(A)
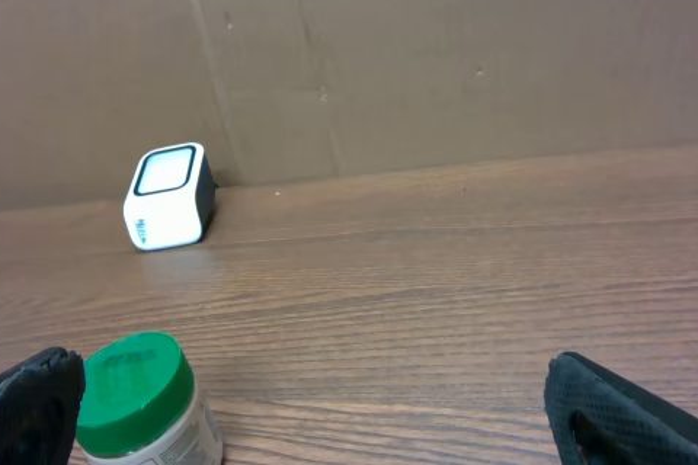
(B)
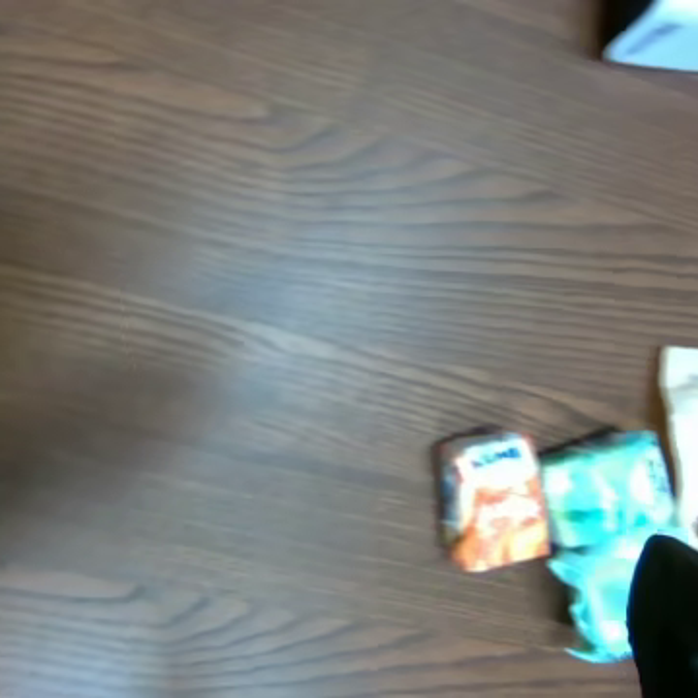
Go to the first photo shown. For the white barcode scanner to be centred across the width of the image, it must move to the right.
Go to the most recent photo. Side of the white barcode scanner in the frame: right.
